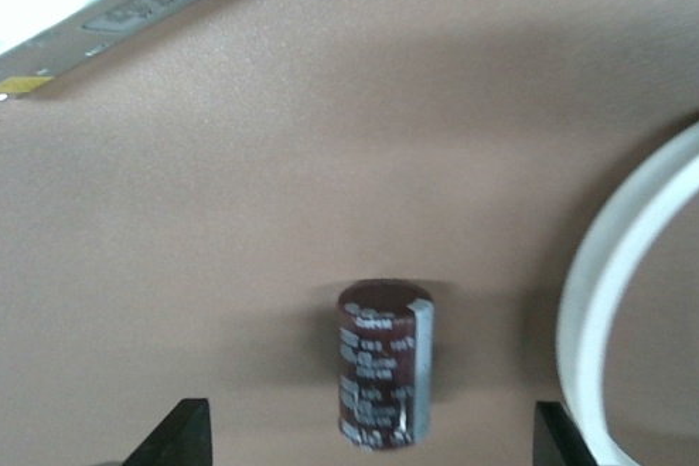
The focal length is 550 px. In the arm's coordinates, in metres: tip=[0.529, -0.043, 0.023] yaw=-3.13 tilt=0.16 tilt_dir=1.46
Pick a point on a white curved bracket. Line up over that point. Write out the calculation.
White curved bracket: pixel (674, 174)
Where the gripper would land: (372, 425)
Error right in the picture ~ 0.085 m
Error up in the picture ~ 0.075 m
Picture right, in the arm's axes = (cos(yaw), sin(yaw)) = (cos(-3.13), sin(-3.13)) = (-1.000, -0.012)
Picture up, in the arm's axes = (-sin(yaw), cos(yaw)) = (0.012, -1.000)
Move = error right * picture right + error up * picture up = 0.085 * (-1.000, -0.012) + 0.075 * (0.012, -1.000) = (-0.084, -0.076) m
Goal = tip + move = (0.529, -0.043) + (-0.084, -0.076) = (0.445, -0.119) m
Distance to move = sqrt((-0.084)**2 + (-0.076)**2) = 0.113 m
Lined up to begin with (within 0.02 m)? 0.113 >= 0.02, so no
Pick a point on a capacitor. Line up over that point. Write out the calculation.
Capacitor: pixel (384, 315)
Where the gripper would land: (372, 425)
Error right in the picture ~ 0.004 m
Error up in the picture ~ 0.036 m
Picture right, in the arm's axes = (cos(yaw), sin(yaw)) = (cos(-3.13), sin(-3.13)) = (-1.000, -0.012)
Picture up, in the arm's axes = (-sin(yaw), cos(yaw)) = (0.012, -1.000)
Move = error right * picture right + error up * picture up = 0.004 * (-1.000, -0.012) + 0.036 * (0.012, -1.000) = (-0.004, -0.036) m
Goal = tip + move = (0.529, -0.043) + (-0.004, -0.036) = (0.525, -0.079) m
Distance to move = sqrt((-0.004)**2 + (-0.036)**2) = 0.036 m
Lined up to begin with (within 0.02 m)? 0.036 >= 0.02, so no
